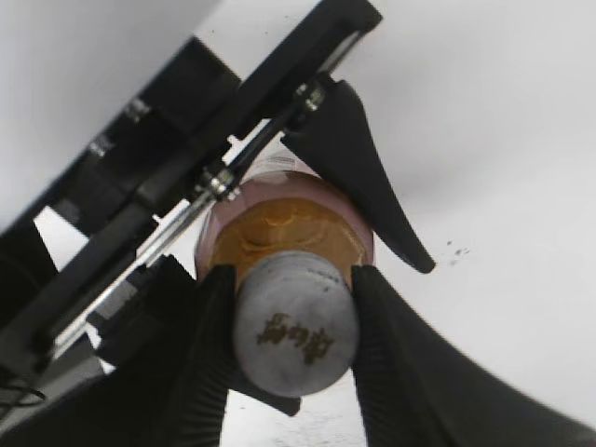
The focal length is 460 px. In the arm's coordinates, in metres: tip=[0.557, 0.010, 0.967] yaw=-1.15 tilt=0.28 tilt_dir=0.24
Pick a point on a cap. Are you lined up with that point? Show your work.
Cap: at (295, 326)
Where the gripper would land: (295, 302)
Offset right in the image ≈ -0.002 m
Offset up in the image ≈ 0.004 m
Image right, in the arm's axes = (cos(yaw), sin(yaw)) = (cos(-1.15), sin(-1.15)) = (0.408, -0.913)
Image up, in the arm's axes = (-sin(yaw), cos(yaw)) = (0.913, 0.408)
Move = offset right × image right + offset up × image up = -0.002 × (0.408, -0.913) + 0.004 × (0.913, 0.408) = (0.003, 0.003) m
Goal = tip + move = (0.557, 0.010) + (0.003, 0.003) = (0.560, 0.013) m
Distance to move = √(0.003² + 0.003²) = 0.004 m
Lined up (within 0.02 m)? 0.004 < 0.02, so yes
